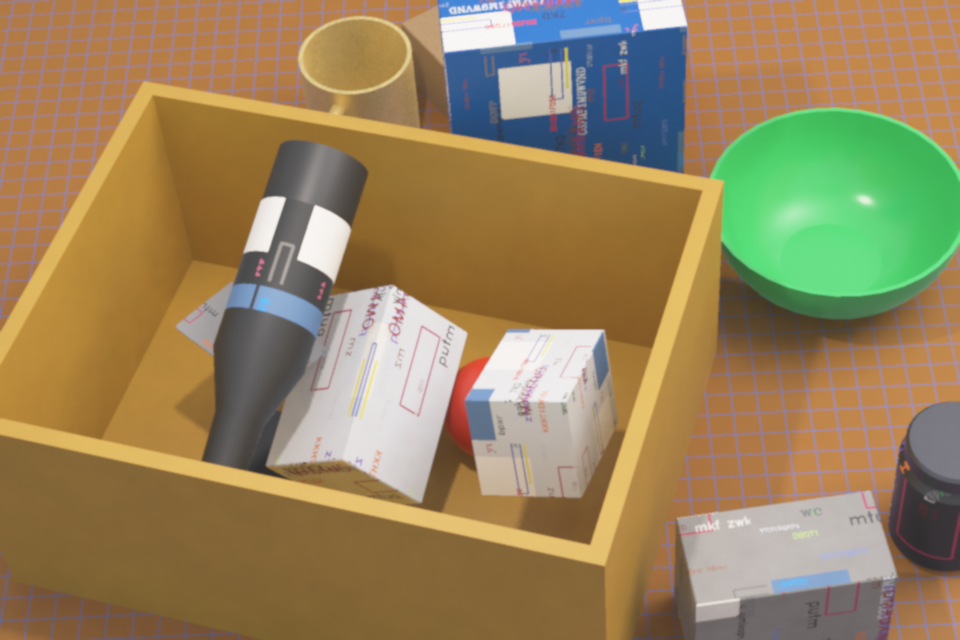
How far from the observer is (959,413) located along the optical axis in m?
1.291

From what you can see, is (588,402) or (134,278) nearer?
(588,402)

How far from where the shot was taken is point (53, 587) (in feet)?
4.464

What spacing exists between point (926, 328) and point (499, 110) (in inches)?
13.39

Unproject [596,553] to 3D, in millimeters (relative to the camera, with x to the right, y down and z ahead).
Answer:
(64, 128, 1155)

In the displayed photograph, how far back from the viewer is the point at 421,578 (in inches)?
47.88

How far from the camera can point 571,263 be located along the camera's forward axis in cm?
141.8

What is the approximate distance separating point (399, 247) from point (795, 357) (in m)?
0.285

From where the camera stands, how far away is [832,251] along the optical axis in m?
1.508

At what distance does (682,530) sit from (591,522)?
0.118 metres

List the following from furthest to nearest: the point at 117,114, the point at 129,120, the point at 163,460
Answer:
the point at 117,114 → the point at 129,120 → the point at 163,460

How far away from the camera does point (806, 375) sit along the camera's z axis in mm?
1441

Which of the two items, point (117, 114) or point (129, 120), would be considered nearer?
point (129, 120)

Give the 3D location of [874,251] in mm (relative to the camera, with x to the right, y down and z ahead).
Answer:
(283, -49, 1505)

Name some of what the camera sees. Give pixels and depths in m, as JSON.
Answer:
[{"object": "box", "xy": [542, 413], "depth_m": 1.245}]

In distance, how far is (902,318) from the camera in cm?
146.9

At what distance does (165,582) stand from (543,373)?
27.2 cm

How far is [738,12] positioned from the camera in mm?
1683
